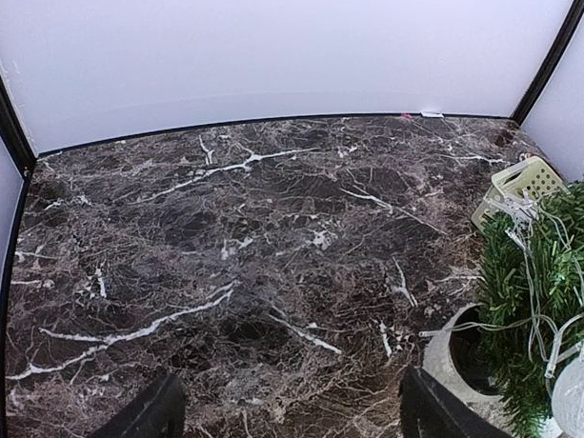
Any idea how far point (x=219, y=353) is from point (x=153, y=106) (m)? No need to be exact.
I get 0.39 m.
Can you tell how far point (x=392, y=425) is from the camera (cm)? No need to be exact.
27 cm from the camera.
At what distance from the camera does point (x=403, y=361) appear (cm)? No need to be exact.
Approximately 32 cm.
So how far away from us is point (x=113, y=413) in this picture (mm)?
239 mm or so.
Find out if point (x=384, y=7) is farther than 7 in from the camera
yep
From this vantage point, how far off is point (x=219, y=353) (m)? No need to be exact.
Maybe 0.30 m.
